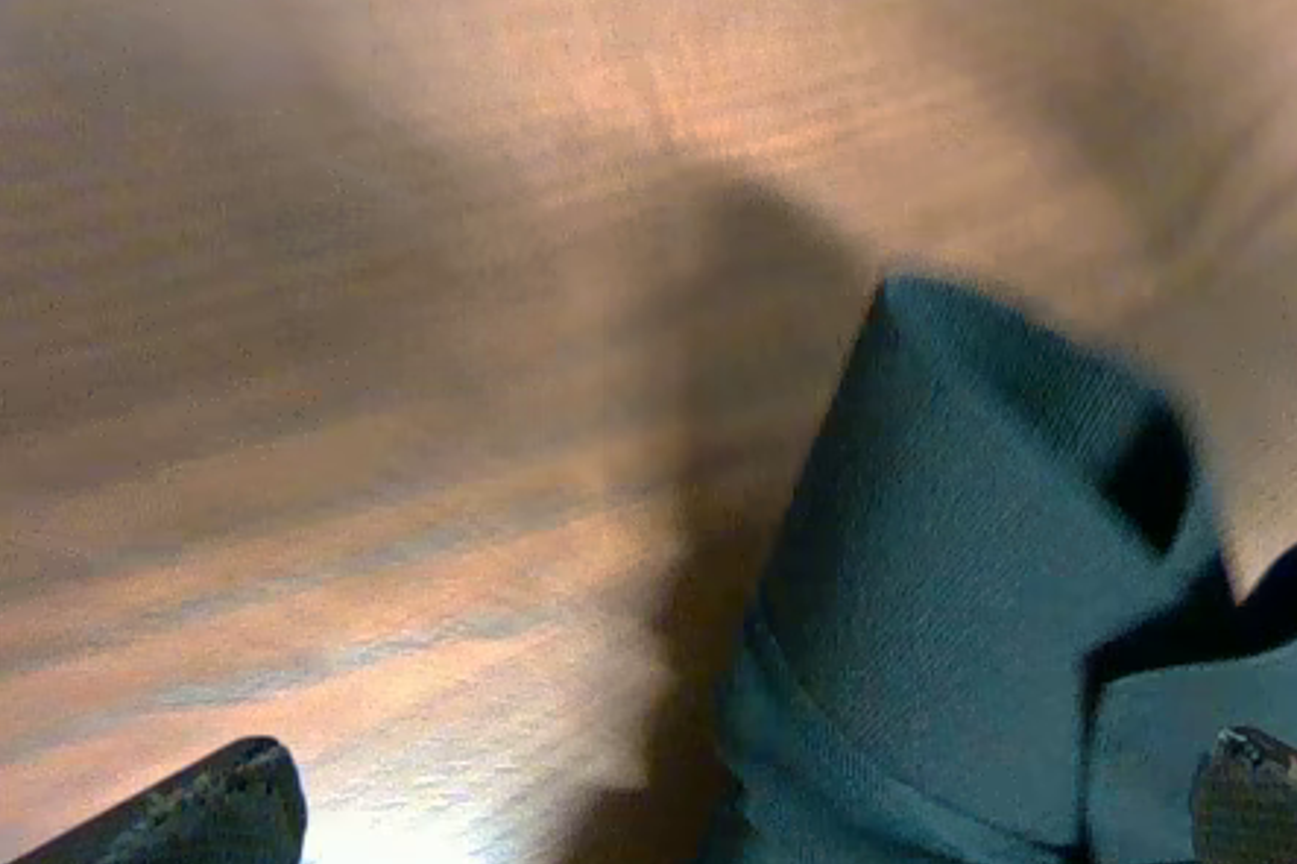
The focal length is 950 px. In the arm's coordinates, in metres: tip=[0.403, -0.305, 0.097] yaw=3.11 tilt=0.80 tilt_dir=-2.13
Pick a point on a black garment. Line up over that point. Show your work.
Black garment: pixel (1008, 657)
Going straight down, the gripper lands at: (501, 718)
Gap right in the picture ≈ 0.062 m
Gap up in the picture ≈ 0.013 m
Picture right, in the arm's axes = (cos(yaw), sin(yaw)) = (cos(3.11), sin(3.11)) = (-1.000, 0.032)
Picture up, in the arm's axes = (-sin(yaw), cos(yaw)) = (-0.032, -1.000)
Move = gap right · picture right + gap up · picture up = 0.062 · (-1.000, 0.032) + 0.013 · (-0.032, -1.000) = (-0.062, -0.011) m
Goal = tip + move = (0.403, -0.305) + (-0.062, -0.011) = (0.341, -0.316) m
Distance to move = √((-0.062)² + (-0.011)²) = 0.063 m
Already lined up (within 0.02 m)? 0.063 ≥ 0.02, so no
